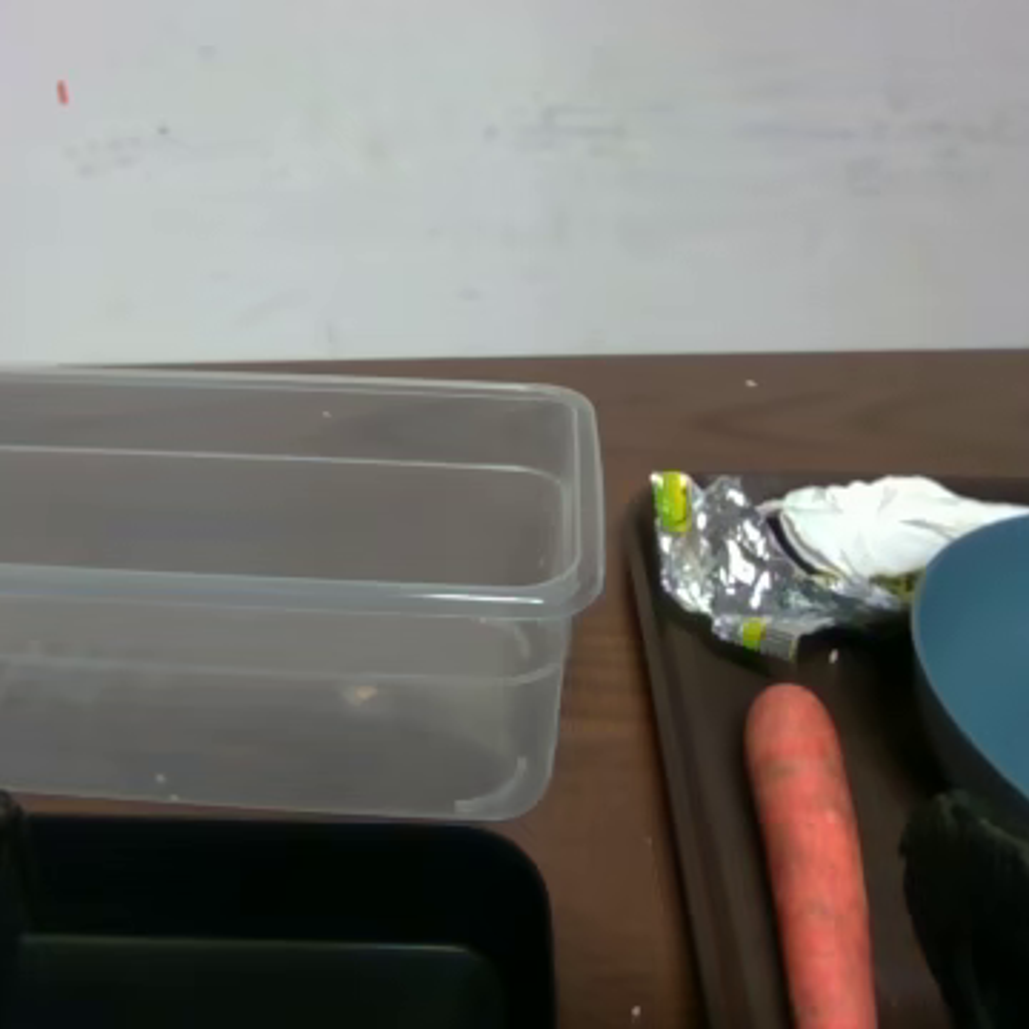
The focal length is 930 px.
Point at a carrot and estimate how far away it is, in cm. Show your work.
Position in the image: (796, 758)
Opposite edges: (766, 866), (859, 850)
Size in pixels = √((859 - 766)² + (866 - 850)²) = 94 px
Actual size ≈ 2.6 cm
Distance = focal length · actual size / size in pixels = 930 · 2.6 / 94 = 25.7 cm
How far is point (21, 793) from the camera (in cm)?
30.9
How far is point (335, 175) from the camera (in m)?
0.55
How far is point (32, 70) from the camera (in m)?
0.52
